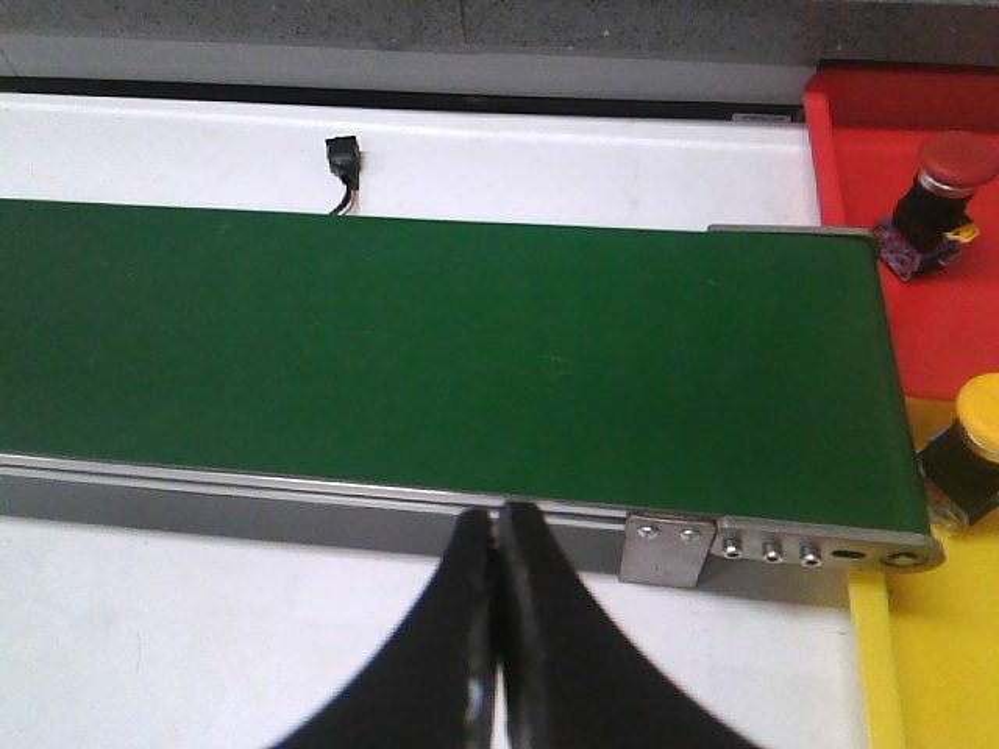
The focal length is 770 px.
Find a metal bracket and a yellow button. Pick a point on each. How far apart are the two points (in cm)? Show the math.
Metal bracket: pixel (667, 546), depth ~ 30.8 cm
Yellow button: pixel (979, 394), depth ~ 30.5 cm
Offset in the image plane ~ 13.6 cm
Depth offset = 30.8 - 30.5 = 0.3 cm
Total distance = sqrt(offset in the image plane**2 + depth offset**2) = sqrt(13.6**2 + 0.3**2) = 13.6 cm
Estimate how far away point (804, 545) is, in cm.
28.7
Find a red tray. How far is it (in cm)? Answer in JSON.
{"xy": [871, 116], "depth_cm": 50.0}
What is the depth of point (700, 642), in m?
0.330
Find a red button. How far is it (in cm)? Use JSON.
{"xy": [959, 159], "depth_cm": 37.9}
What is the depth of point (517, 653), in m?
0.082
